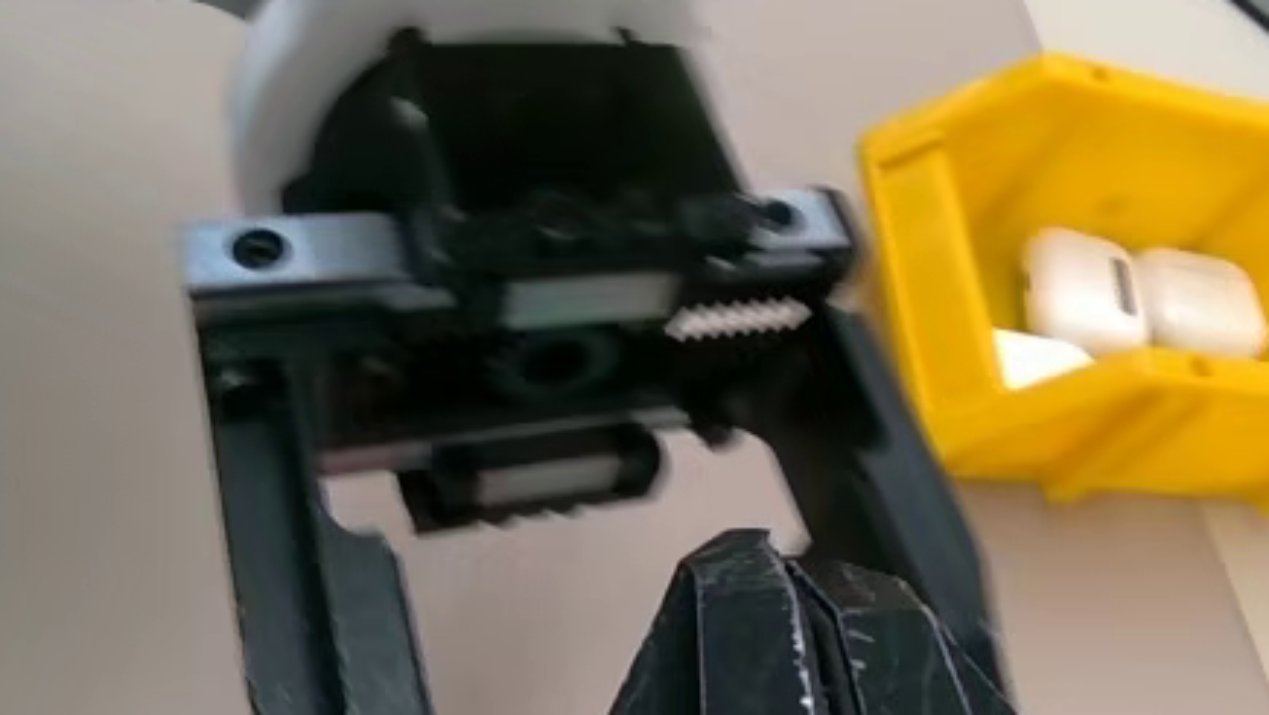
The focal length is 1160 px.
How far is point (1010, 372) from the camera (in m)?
0.337
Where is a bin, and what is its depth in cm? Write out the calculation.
Location: (1077, 144)
Opposite edges: (1073, 59), (1248, 501)
Size in pixels = sqrt((1248 - 1073)^2 + (501 - 59)^2) = 475 px
True size: about 15.3 cm
Depth = focal length * true size / size in pixels = 1160 * 15.3 / 475 = 37.4 cm
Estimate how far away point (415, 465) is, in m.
0.143
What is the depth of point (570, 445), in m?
0.152
